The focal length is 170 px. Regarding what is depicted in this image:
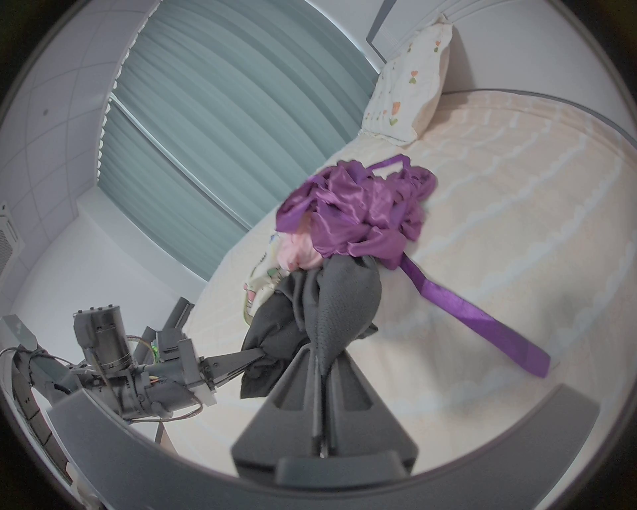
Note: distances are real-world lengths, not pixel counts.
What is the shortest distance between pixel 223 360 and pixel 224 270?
110.7 centimetres

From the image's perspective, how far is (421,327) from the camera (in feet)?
0.471

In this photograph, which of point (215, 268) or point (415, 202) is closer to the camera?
point (415, 202)

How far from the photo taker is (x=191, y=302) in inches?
88.74

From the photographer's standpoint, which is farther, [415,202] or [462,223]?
[415,202]

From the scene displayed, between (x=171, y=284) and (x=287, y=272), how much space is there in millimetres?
2849

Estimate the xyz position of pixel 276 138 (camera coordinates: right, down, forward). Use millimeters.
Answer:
(-339, -946, 1213)

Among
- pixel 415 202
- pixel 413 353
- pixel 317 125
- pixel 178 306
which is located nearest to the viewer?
pixel 413 353

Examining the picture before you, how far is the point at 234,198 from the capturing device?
1590 millimetres

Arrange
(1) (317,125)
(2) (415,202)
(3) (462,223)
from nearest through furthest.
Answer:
(3) (462,223) → (2) (415,202) → (1) (317,125)

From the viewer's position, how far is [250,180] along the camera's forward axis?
1.461m

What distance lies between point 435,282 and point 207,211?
6.955 feet

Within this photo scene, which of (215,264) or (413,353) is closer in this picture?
(413,353)

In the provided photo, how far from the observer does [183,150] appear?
1.234 meters

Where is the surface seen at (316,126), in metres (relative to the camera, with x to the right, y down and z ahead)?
(-0.013, -0.997, 1.145)

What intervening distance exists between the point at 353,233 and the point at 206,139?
1.751m

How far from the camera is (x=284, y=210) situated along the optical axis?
0.282m

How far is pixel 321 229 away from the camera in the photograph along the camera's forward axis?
0.219m

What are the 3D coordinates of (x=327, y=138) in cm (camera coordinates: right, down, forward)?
(7.4, -92.3, 120.3)

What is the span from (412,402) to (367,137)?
980mm

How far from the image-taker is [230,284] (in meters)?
0.749

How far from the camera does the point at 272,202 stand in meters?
1.610

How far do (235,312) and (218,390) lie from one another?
0.795 ft
